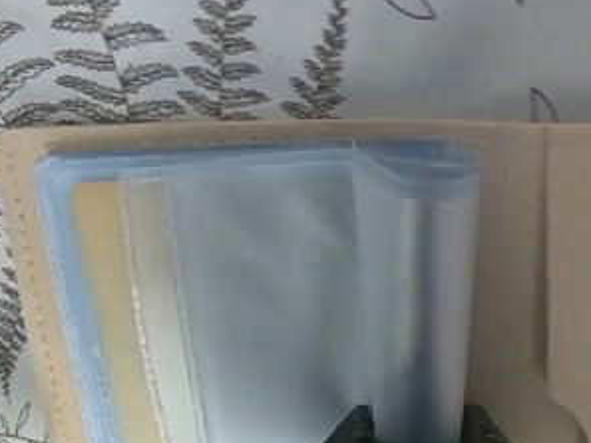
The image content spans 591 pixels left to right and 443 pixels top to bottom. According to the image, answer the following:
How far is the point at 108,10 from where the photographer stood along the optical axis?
15.5 centimetres

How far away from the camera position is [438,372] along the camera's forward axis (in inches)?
4.73

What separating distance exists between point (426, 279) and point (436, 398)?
0.018 metres

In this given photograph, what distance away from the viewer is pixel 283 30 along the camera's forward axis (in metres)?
0.144

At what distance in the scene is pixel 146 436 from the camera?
16.6 cm

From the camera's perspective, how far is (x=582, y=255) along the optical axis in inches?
5.01

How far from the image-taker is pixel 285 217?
0.143 metres

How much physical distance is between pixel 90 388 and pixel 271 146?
2.38 inches

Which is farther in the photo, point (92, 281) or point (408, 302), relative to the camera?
point (92, 281)

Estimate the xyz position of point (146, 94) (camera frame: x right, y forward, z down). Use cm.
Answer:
(-2.5, 15.7, -2.1)

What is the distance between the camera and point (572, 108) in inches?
5.06

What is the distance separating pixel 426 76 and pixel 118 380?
0.080 m

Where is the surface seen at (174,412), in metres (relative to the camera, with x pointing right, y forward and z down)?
(-0.022, 0.162, 0.036)

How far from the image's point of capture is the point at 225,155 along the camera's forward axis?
147 millimetres

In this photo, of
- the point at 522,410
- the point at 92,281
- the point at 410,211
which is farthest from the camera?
the point at 92,281

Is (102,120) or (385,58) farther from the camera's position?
(102,120)

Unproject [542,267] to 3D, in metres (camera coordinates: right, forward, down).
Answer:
(0.038, 0.130, 0.007)

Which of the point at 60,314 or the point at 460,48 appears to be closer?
the point at 460,48

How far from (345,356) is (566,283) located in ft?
0.128

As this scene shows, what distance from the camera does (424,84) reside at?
13.7 centimetres

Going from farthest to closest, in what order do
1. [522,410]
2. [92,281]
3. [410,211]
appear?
[92,281] > [522,410] > [410,211]

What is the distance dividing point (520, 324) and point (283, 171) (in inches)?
1.79

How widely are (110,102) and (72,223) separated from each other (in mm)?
22
